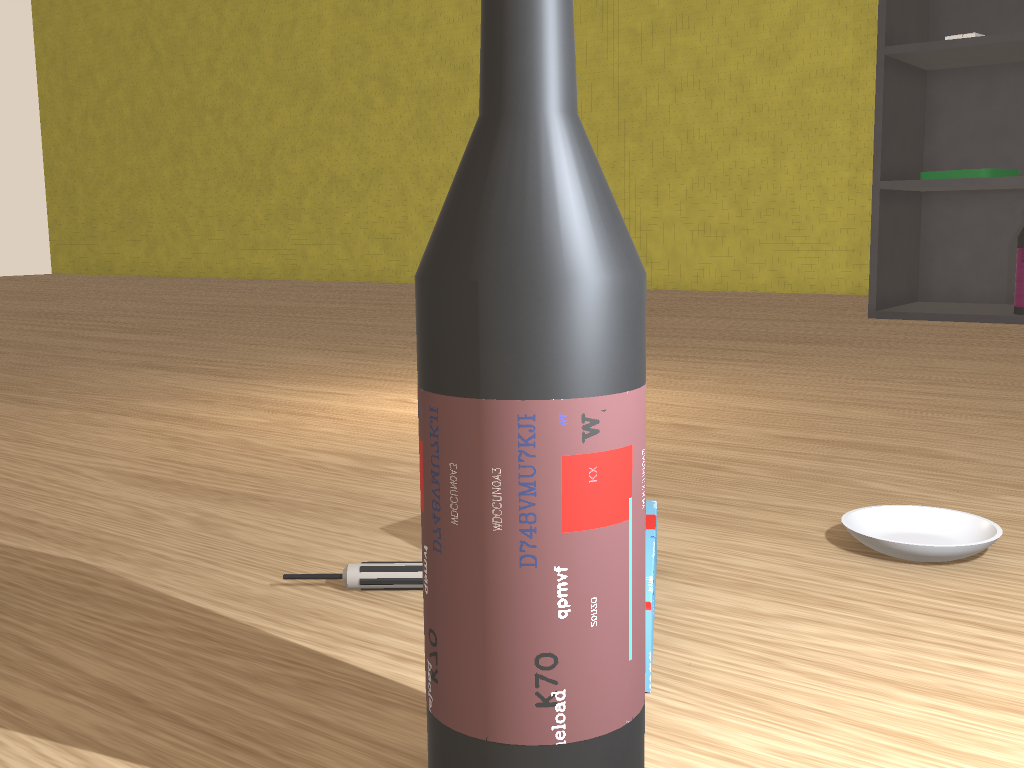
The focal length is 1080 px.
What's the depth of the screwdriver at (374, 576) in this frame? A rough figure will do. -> About 60 cm from the camera.
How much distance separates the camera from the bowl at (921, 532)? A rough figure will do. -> Around 69 cm.
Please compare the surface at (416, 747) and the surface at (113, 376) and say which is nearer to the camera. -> It looks like the surface at (416, 747) is nearer.
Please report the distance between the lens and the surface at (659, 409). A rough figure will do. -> About 118 cm.
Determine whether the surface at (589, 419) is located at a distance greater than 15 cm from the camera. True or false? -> True
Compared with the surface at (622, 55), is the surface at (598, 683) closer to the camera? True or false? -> True
